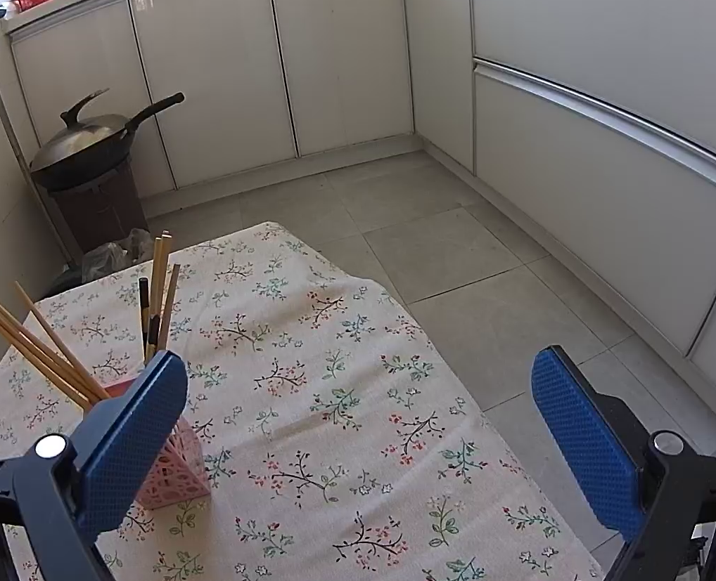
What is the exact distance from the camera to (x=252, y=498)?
0.340m

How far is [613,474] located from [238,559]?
0.326 metres

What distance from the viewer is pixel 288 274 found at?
0.565m

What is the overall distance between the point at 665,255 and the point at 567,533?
1.619 feet

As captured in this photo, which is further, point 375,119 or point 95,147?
point 375,119

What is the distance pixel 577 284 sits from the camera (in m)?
0.866

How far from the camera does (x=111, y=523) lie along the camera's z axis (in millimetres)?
69

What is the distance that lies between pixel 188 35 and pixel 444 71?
73.1 centimetres

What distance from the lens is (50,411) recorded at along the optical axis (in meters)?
0.416

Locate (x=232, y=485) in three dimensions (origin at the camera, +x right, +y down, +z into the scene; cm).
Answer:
(-11.1, 17.8, 35.0)

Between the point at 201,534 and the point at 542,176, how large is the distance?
858 millimetres

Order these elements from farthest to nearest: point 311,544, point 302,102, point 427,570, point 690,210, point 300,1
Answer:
point 302,102 → point 300,1 → point 690,210 → point 311,544 → point 427,570

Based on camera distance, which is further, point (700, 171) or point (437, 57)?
point (437, 57)

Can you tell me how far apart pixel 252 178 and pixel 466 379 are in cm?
95.5

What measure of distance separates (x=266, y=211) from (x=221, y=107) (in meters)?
0.345

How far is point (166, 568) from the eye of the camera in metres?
0.286

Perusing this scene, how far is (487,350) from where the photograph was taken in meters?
0.774

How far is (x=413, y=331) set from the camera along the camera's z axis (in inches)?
18.72

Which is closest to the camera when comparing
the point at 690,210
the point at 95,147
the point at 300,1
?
the point at 690,210

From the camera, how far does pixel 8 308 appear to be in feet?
2.503

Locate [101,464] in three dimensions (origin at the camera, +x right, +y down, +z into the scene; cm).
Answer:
(-5.0, 3.6, 6.9)

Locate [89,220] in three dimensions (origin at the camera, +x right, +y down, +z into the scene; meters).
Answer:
(-0.698, -0.160, 0.961)

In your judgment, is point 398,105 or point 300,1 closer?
point 300,1
